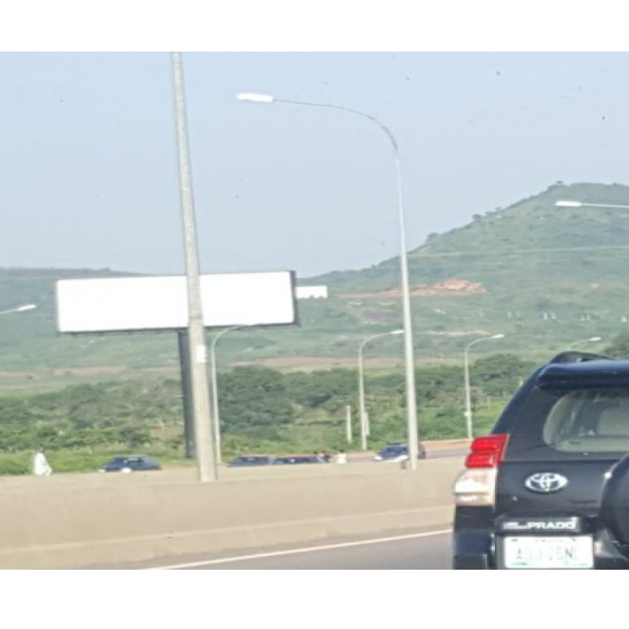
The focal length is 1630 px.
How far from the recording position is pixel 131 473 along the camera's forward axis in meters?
45.7

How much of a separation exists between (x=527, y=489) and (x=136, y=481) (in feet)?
111

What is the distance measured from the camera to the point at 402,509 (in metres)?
19.2

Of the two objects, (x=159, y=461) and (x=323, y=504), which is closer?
(x=323, y=504)

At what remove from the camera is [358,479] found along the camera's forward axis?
18.7m

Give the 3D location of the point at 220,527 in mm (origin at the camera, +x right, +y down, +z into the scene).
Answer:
(-915, 2065, 15812)

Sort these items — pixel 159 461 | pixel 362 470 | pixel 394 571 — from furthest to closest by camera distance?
pixel 159 461 → pixel 362 470 → pixel 394 571

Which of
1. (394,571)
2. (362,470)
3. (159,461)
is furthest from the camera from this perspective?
(159,461)

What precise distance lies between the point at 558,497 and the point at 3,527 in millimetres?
7396

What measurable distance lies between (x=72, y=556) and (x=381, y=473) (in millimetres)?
6338

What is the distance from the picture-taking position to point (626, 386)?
735cm

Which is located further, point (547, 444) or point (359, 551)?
point (359, 551)

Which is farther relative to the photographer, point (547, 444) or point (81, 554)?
point (81, 554)

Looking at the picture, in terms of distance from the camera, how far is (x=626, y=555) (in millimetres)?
6997

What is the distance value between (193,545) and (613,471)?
8.69 metres

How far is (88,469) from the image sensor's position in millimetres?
73339

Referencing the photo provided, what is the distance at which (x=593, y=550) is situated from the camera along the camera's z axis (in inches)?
281

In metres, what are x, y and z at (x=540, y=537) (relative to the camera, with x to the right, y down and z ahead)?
(1.00, 0.99, 7.27)

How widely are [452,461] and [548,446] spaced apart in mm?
17432

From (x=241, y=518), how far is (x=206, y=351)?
4.03 metres

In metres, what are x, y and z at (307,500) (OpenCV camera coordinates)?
(-0.07, 1.97, 17.33)

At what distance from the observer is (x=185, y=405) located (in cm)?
6748

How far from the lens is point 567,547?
7.18 metres
